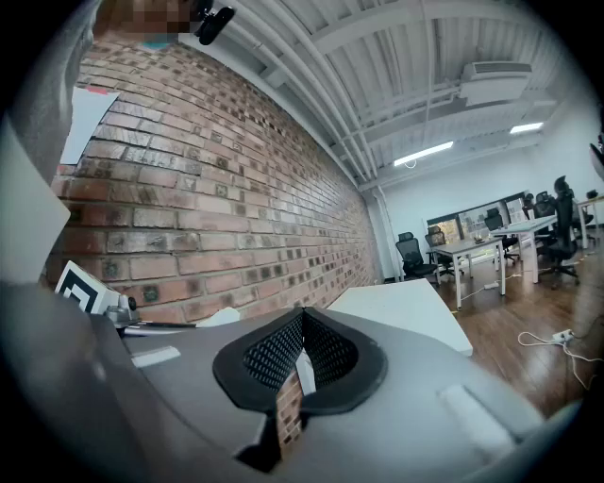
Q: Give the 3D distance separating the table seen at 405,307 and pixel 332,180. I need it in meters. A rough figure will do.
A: 1.4
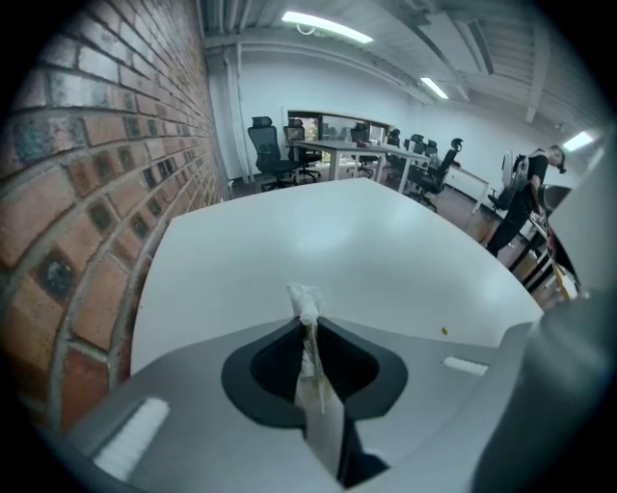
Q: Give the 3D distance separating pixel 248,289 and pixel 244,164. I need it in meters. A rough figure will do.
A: 3.1
